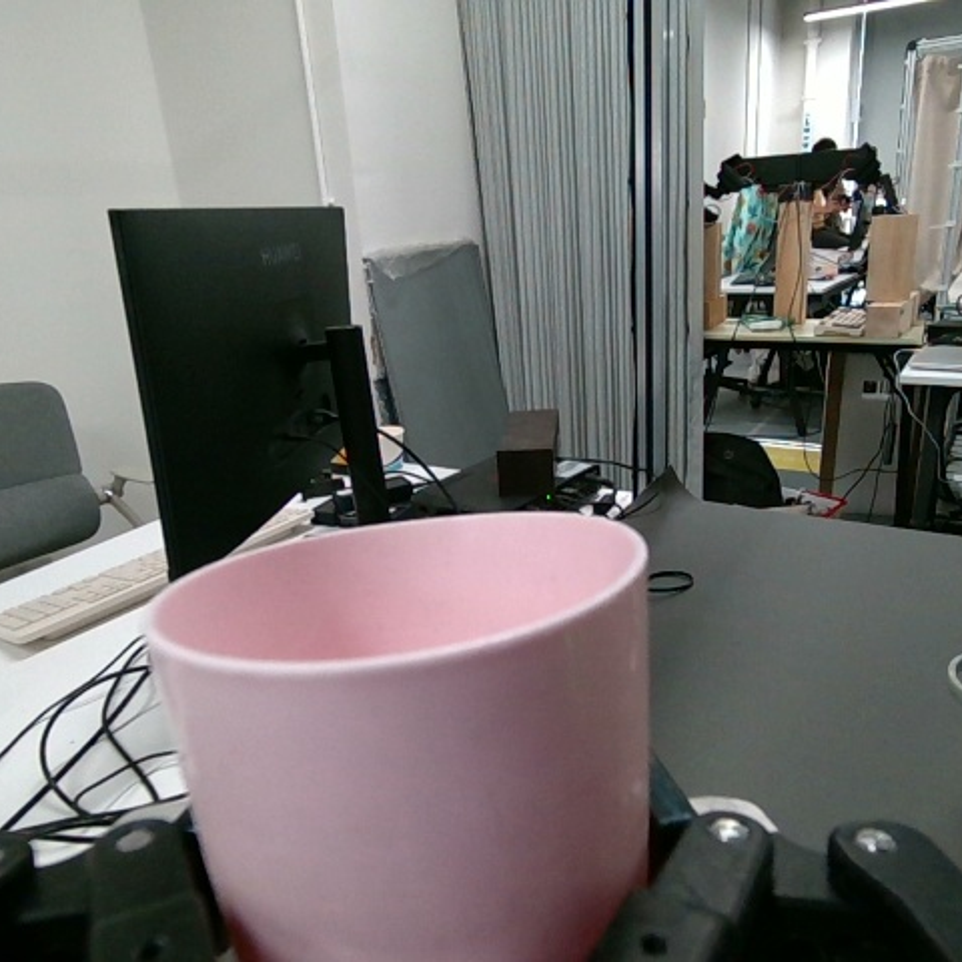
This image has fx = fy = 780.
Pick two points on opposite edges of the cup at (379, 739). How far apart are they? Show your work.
True size ≈ 6.1 cm
Endpoints: (179, 743), (648, 735)
Size in the image = √((648 − 179)² + (743 − 735)²) = 469 px
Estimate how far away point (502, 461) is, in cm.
111.6
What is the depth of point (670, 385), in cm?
116.2
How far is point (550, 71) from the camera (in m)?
2.23
